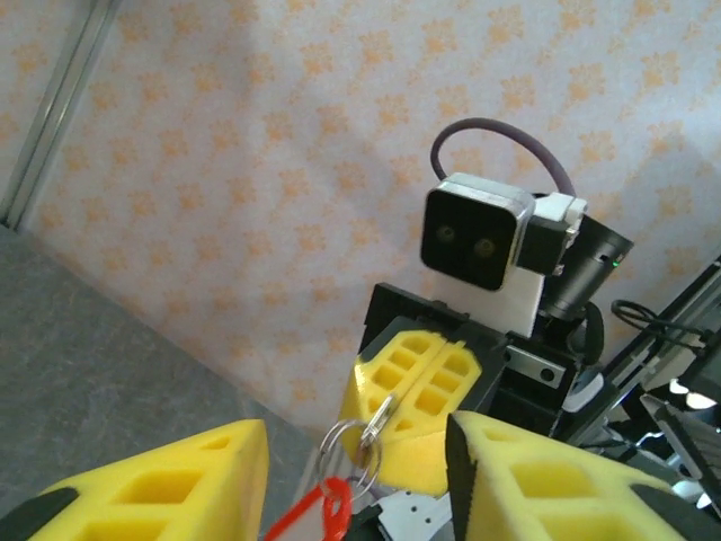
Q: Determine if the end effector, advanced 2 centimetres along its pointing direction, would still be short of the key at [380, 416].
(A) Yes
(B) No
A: (A) Yes
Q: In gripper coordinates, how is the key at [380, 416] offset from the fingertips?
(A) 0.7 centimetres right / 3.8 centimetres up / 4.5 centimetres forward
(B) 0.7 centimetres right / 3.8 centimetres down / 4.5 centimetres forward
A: (B) 0.7 centimetres right / 3.8 centimetres down / 4.5 centimetres forward
